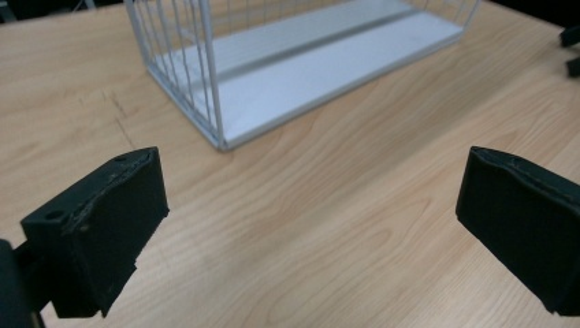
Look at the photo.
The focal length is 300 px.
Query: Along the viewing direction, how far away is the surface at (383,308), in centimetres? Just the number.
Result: 18.8
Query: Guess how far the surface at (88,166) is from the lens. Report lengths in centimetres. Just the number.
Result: 24.8
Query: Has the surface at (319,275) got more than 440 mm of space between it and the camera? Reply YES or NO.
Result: NO.
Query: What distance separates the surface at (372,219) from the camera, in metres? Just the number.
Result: 0.229
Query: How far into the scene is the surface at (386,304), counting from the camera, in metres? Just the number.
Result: 0.190
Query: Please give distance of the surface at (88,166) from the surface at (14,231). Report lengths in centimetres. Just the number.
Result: 6.6
